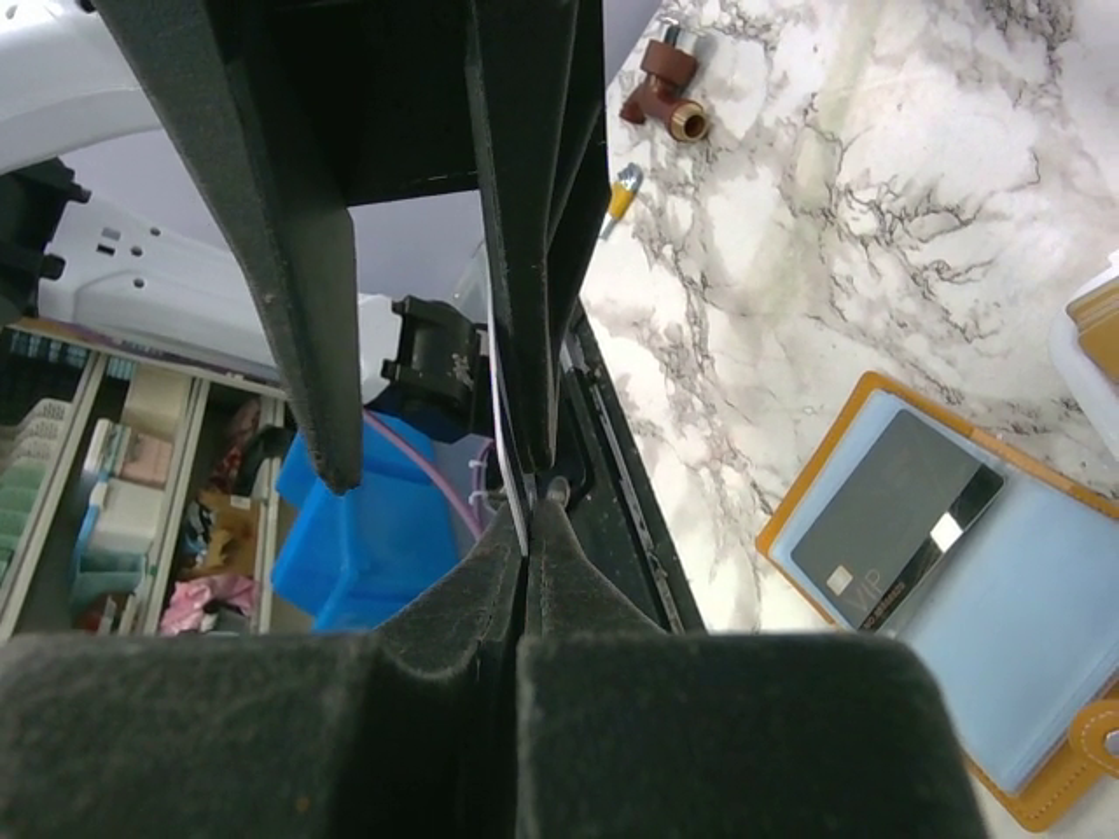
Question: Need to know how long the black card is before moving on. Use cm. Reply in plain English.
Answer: Roughly 8 centimeters at its longest.

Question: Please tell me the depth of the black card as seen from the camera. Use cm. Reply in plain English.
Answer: It's roughly 28 centimeters from the lens.

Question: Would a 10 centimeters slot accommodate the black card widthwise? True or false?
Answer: True.

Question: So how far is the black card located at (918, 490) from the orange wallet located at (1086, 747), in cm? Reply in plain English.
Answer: approx 11 centimeters

